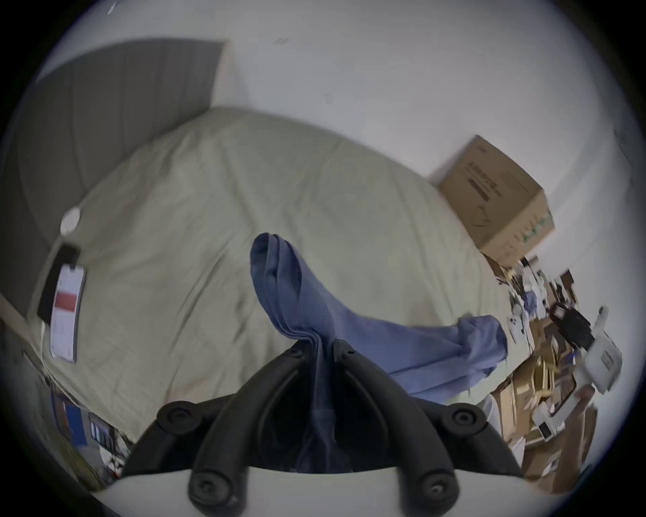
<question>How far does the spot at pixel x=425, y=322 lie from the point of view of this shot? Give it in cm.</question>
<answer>34.9 cm</answer>
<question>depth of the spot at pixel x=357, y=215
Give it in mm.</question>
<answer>469 mm</answer>
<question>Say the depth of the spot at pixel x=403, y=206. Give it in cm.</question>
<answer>62.4 cm</answer>
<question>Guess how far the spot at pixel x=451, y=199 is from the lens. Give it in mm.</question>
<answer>1025 mm</answer>
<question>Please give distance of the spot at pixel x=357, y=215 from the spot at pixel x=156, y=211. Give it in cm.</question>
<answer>44.9 cm</answer>
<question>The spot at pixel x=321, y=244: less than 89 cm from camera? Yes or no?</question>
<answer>yes</answer>
